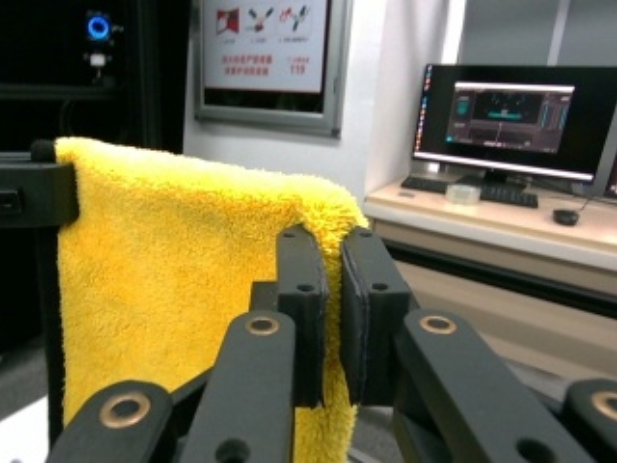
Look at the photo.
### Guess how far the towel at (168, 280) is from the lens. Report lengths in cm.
15.8 centimetres

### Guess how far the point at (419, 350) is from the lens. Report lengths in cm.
6.5 centimetres

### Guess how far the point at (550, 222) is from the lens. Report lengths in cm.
120.5 centimetres

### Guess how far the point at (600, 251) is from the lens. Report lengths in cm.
106.5 centimetres

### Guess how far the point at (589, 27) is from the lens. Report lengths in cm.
148.7 centimetres

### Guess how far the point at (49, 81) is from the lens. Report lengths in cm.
123.0 centimetres

